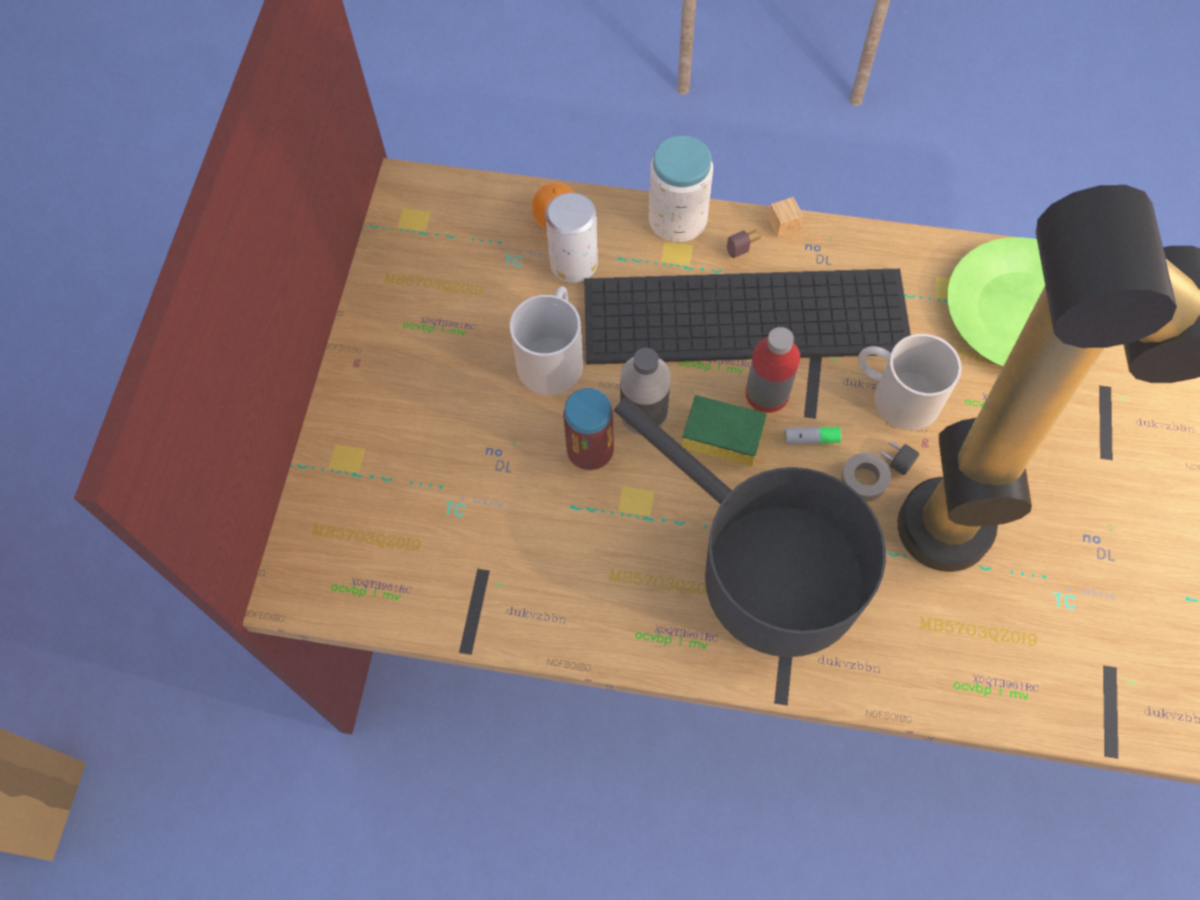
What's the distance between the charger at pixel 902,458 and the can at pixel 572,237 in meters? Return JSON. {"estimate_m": 0.51}
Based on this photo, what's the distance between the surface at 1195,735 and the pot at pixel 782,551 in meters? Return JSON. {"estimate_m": 0.51}
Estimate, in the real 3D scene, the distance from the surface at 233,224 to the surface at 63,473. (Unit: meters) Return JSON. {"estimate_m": 1.20}
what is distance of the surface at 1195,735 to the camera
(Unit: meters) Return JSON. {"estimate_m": 1.33}
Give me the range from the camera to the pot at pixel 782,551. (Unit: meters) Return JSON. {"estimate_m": 1.42}
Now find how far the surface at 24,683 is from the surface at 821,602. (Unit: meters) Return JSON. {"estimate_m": 1.44}
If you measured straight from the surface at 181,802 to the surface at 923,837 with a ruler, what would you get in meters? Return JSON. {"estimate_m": 1.24}
